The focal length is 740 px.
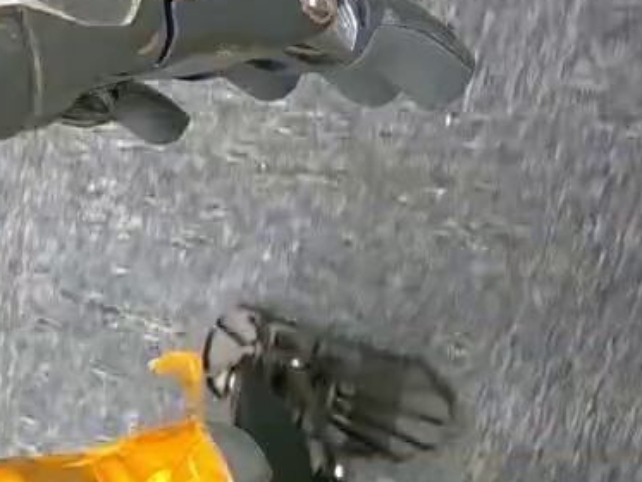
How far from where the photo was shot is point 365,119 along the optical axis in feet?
2.192

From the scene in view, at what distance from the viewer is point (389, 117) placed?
2.169 feet

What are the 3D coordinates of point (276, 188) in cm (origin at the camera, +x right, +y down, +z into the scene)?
(-4.3, -4.9, 70.2)

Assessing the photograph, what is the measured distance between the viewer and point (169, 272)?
29.50 inches

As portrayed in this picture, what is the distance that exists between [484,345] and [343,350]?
0.417 ft

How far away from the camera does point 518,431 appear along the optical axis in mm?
645

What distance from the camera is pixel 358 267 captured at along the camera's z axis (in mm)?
681

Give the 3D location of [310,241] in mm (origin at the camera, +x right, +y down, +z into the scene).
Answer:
(-11, 1, 695)

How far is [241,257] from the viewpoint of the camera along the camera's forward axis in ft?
2.364

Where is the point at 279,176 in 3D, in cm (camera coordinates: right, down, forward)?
(-4.0, -6.0, 70.0)

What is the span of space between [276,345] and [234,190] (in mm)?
154

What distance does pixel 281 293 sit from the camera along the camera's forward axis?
70.9 cm

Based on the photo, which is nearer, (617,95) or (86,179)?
(617,95)

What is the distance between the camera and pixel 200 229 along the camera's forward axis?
28.82 inches

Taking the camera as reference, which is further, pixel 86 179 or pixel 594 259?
pixel 86 179

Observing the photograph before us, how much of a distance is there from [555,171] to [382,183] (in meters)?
0.144

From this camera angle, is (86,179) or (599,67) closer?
(599,67)

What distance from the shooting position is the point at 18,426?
0.840 metres

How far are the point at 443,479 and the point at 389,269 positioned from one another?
0.199 meters

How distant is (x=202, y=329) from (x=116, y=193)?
16.7cm

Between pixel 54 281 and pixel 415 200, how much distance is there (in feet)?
1.339
